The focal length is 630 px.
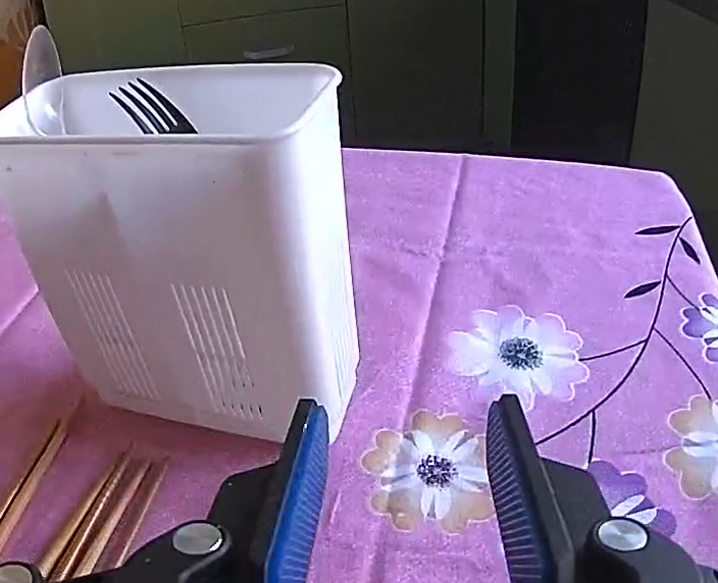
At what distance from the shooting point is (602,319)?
1.084 ft

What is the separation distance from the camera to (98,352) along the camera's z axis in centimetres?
27.3

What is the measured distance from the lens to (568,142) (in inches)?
50.31

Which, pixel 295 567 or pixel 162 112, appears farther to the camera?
pixel 162 112

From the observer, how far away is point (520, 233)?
0.399 m

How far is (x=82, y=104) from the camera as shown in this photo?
249 millimetres

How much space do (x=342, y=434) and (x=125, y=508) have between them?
0.350ft

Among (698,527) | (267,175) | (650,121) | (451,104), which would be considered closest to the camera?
(267,175)

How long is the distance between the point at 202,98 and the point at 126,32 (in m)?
1.626

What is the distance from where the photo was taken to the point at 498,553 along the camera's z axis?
0.232m

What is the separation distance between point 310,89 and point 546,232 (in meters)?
0.227

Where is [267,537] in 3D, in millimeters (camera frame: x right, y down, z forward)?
(-13, 35, 84)

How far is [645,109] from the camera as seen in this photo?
927 mm

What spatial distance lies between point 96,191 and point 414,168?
12.13 inches

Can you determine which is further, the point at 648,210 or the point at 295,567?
the point at 648,210

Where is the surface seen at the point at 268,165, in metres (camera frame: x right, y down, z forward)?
(-0.027, -0.037, 0.182)

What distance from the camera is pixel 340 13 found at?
5.419ft

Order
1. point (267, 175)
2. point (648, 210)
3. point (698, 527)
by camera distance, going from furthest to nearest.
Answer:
point (648, 210) > point (698, 527) > point (267, 175)

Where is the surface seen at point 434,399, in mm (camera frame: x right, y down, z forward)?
(36, 52, 298)

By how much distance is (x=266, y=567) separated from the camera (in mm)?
78

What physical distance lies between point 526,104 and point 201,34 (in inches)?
36.28

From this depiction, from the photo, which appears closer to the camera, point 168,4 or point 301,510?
point 301,510

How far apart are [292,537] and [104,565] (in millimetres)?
195
